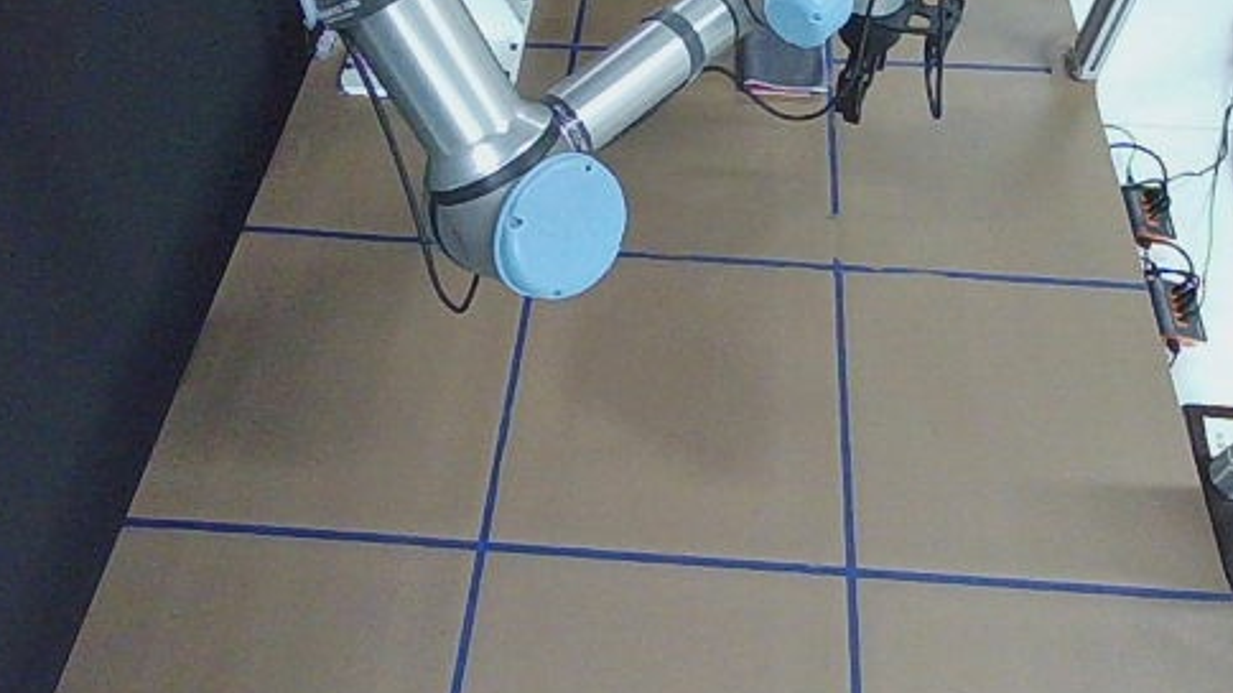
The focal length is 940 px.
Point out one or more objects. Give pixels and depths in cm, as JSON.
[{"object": "orange black connector box", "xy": [1147, 202], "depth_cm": 138.1}]
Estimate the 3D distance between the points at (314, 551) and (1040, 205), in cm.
102.7
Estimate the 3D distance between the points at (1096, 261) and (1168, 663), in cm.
51.2
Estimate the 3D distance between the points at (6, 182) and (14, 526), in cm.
36.6
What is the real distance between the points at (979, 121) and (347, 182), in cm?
92.0
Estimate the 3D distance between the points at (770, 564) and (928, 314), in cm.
39.1
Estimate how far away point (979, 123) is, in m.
1.392
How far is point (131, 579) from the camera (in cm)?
100.4
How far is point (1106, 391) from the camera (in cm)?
113.3
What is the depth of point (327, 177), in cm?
132.5
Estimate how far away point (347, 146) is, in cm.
135.3
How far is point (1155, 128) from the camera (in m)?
1.531
